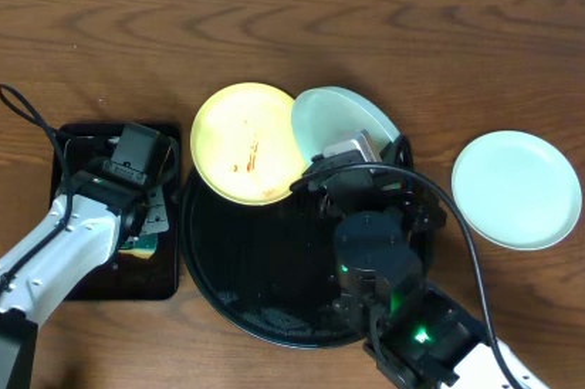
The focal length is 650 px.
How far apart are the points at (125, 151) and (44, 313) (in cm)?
22.8
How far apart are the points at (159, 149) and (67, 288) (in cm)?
21.5
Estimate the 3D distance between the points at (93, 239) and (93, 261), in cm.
3.0
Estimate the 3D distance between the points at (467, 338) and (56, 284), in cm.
34.2
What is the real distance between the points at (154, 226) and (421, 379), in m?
0.378
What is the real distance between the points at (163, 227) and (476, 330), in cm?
39.5
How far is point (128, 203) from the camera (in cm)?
62.4
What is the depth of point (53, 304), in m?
0.535
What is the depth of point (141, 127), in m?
0.692
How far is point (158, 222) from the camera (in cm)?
81.2
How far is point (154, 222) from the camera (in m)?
0.812
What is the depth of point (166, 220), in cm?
81.2
